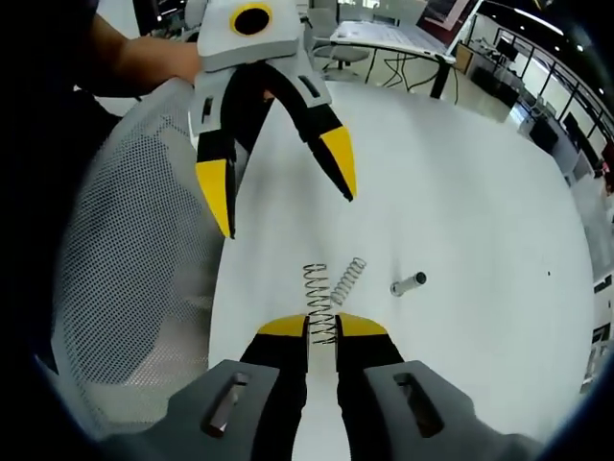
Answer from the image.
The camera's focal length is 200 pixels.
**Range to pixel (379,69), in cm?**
204.1

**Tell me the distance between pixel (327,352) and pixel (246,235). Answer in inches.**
6.4

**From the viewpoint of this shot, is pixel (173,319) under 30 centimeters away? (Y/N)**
Y

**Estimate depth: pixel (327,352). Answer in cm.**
17.6

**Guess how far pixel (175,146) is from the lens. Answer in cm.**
19.8

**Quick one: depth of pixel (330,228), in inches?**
9.4

